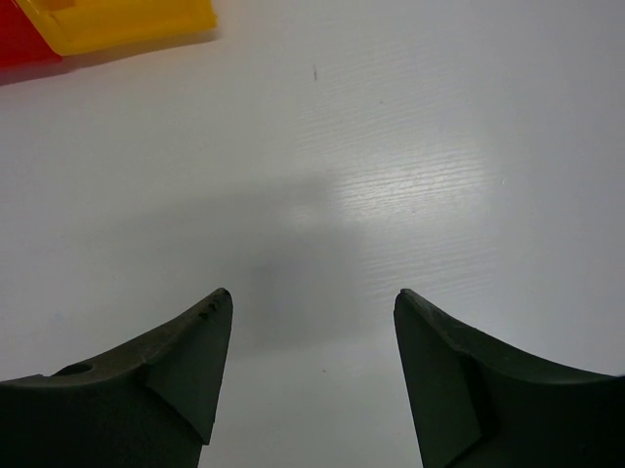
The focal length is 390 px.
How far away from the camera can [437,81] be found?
30.6cm

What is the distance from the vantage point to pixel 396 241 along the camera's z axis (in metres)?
0.317

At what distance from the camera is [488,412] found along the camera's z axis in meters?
0.068

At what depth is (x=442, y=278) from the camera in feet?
1.047

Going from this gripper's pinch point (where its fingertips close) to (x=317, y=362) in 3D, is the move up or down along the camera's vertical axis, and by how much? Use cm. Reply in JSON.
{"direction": "down", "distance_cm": 8.3}

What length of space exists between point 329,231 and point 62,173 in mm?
225

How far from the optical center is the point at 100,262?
320 millimetres

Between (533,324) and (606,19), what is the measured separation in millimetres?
251

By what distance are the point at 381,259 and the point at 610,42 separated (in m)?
0.251

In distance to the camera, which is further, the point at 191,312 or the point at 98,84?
the point at 98,84

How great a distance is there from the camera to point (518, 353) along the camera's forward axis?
82 mm

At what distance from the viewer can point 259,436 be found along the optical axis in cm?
33.2

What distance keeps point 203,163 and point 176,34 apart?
9.7 cm

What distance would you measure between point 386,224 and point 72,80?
281 millimetres

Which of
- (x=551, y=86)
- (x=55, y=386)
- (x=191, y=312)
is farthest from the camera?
(x=551, y=86)

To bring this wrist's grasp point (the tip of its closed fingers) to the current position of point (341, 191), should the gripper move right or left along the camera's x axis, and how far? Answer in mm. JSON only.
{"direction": "right", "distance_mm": 22}

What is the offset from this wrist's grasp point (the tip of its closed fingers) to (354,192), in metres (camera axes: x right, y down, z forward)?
(0.033, -0.059, 0.165)

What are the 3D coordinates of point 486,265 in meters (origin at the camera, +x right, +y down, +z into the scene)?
(0.141, 0.024, 0.318)

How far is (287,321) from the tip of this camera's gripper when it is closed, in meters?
0.182

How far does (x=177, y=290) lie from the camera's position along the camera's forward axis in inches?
12.64

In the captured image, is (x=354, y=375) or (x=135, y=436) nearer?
(x=135, y=436)

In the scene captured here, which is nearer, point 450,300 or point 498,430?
point 498,430

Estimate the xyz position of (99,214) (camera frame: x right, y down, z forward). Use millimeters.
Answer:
(-181, -19, 317)

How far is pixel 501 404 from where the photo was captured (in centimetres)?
6.3

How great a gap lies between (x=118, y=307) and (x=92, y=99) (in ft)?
0.567

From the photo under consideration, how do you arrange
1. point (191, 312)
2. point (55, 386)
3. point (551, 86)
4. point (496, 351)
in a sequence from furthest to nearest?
point (551, 86)
point (191, 312)
point (496, 351)
point (55, 386)

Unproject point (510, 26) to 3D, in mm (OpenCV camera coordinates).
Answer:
(153, -167, 302)
